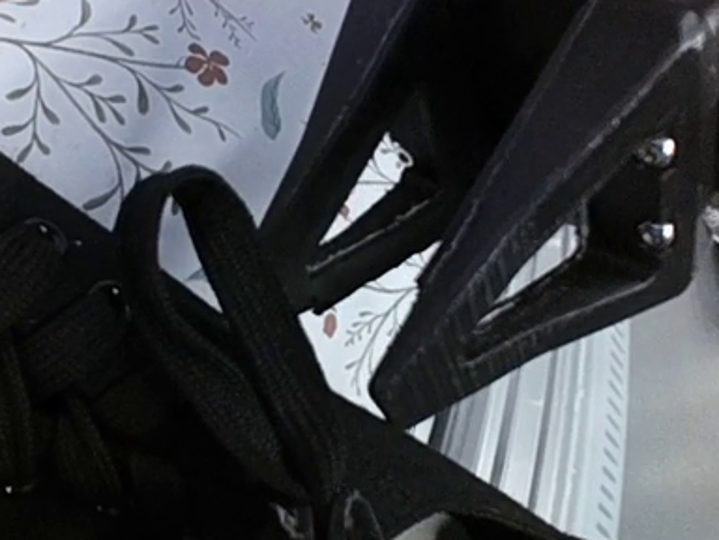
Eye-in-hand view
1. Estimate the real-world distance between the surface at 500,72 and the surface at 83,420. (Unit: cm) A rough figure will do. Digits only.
11
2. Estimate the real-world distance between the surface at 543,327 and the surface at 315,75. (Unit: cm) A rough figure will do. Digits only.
16
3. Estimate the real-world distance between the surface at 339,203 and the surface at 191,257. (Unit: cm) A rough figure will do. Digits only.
6
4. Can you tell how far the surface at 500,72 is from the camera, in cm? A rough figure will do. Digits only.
14
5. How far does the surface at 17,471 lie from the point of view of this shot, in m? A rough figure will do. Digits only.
0.09
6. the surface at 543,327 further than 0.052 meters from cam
Yes
